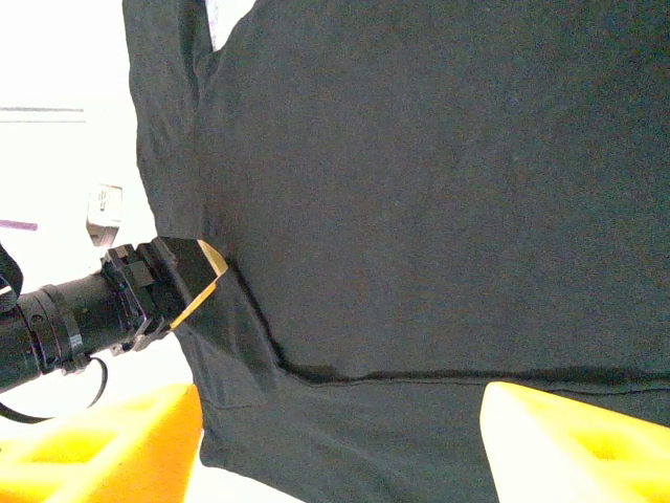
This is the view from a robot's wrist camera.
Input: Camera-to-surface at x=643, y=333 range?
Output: The surface at x=643, y=333 has a depth from the camera of 155 mm.
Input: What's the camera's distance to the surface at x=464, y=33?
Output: From where the picture was taken, the surface at x=464, y=33 is about 182 mm away.
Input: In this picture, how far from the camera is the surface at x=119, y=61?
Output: From the viewpoint of this photo, the surface at x=119, y=61 is 509 mm away.
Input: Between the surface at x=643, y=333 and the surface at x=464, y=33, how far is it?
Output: The distance of the surface at x=464, y=33 from the surface at x=643, y=333 is about 145 mm.
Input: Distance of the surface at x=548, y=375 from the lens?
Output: The camera's distance to the surface at x=548, y=375 comes out to 185 mm.
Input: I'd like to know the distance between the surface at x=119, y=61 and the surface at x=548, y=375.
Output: distance from the surface at x=119, y=61 to the surface at x=548, y=375 is roughly 572 mm
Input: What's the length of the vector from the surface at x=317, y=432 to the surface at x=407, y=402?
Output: The distance of the surface at x=317, y=432 from the surface at x=407, y=402 is about 119 mm.
